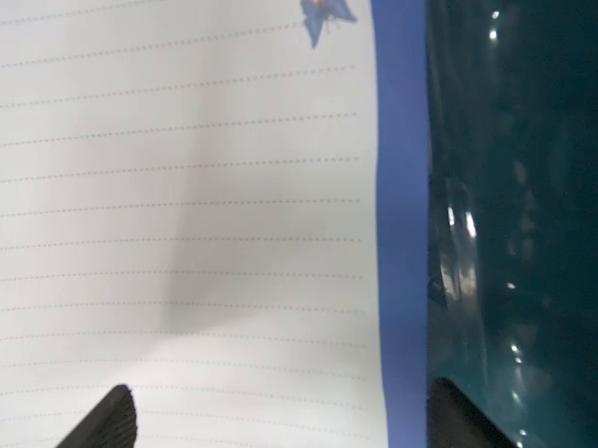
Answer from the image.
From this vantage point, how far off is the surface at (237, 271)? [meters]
0.103 m
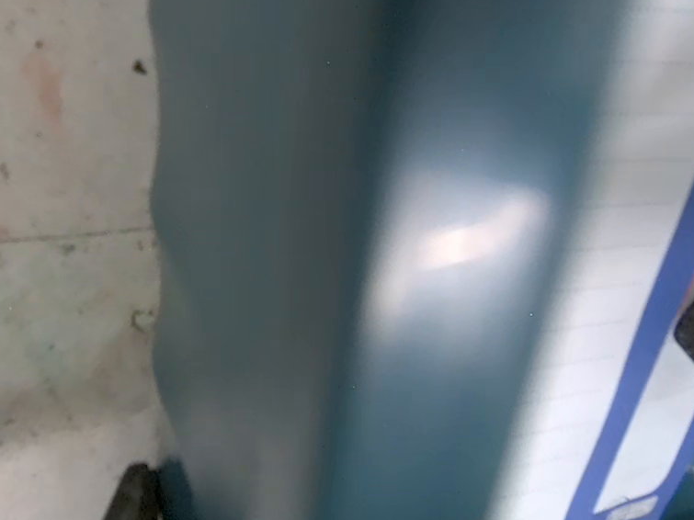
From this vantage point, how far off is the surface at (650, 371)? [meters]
0.175 m
